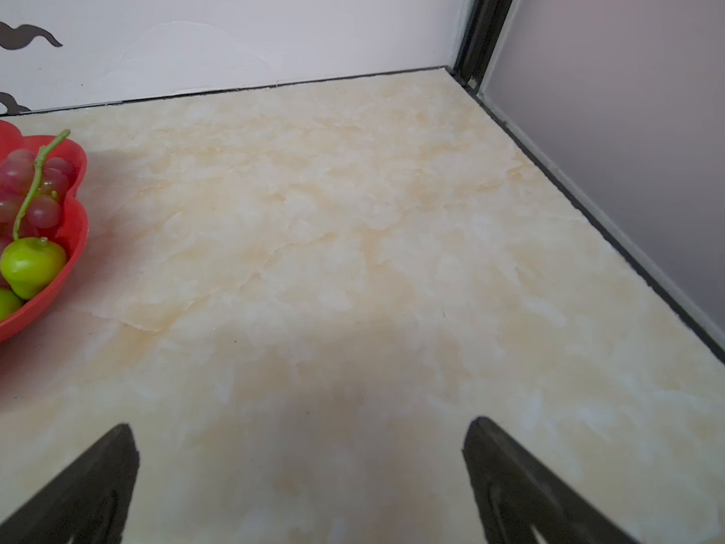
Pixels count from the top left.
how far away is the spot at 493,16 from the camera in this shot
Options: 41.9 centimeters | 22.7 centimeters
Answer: 41.9 centimeters
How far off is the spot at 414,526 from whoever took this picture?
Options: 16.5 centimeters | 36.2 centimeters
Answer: 16.5 centimeters
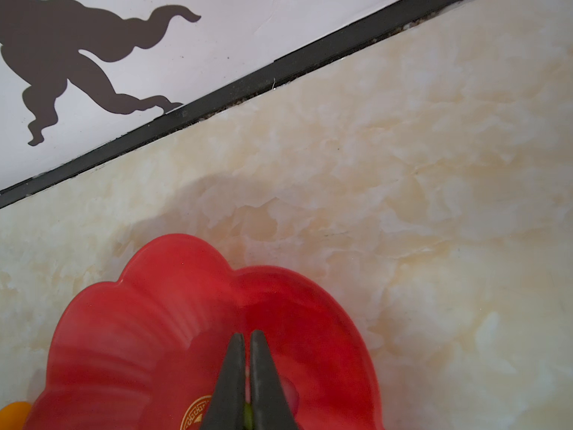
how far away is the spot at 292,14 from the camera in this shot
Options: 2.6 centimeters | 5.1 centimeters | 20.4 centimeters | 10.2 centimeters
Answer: 20.4 centimeters
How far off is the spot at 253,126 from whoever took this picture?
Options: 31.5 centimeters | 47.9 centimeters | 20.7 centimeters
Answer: 20.7 centimeters
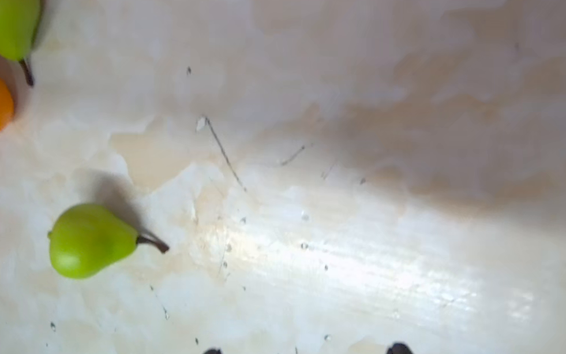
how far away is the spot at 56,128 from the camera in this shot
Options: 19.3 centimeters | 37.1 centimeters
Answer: 19.3 centimeters
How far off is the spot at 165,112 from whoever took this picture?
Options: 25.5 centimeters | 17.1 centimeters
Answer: 17.1 centimeters
